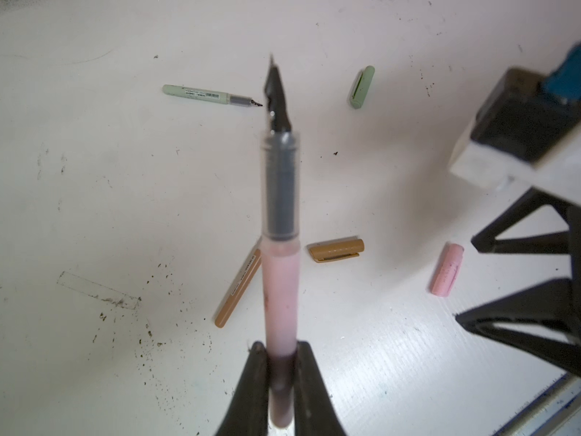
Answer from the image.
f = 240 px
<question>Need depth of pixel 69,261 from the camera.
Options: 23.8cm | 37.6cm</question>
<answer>23.8cm</answer>
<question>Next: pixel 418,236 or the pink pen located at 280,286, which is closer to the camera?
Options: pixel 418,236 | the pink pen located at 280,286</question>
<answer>the pink pen located at 280,286</answer>
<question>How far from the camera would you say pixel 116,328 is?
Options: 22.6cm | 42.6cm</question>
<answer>22.6cm</answer>
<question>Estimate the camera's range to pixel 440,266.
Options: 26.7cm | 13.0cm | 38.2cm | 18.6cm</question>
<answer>26.7cm</answer>
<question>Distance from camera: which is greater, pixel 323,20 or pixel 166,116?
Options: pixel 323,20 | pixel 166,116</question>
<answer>pixel 323,20</answer>
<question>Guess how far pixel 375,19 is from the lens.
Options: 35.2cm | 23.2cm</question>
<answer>35.2cm</answer>
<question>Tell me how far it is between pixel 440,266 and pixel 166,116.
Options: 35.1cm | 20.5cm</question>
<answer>35.1cm</answer>
